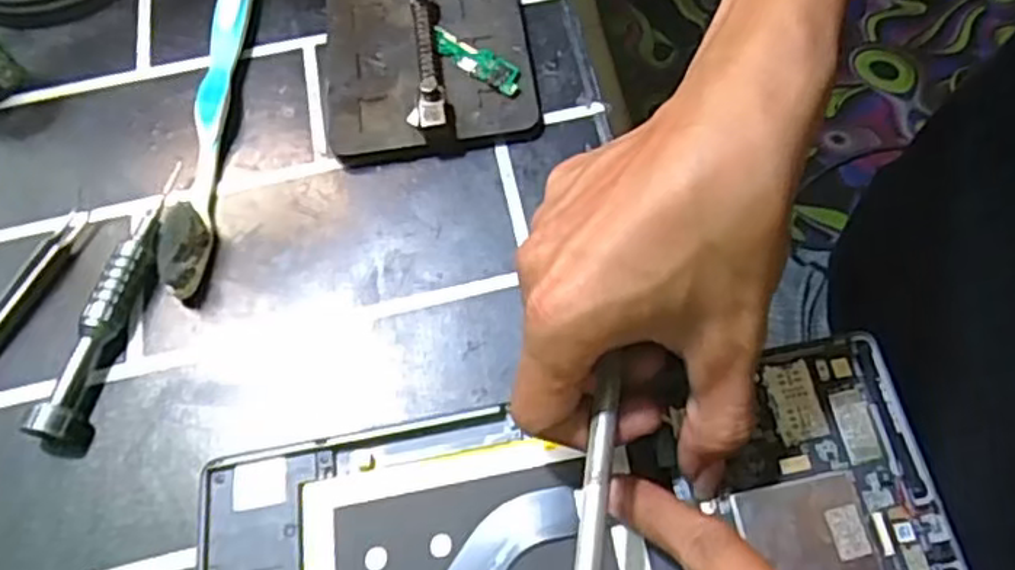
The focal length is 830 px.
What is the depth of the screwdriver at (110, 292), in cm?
31.6
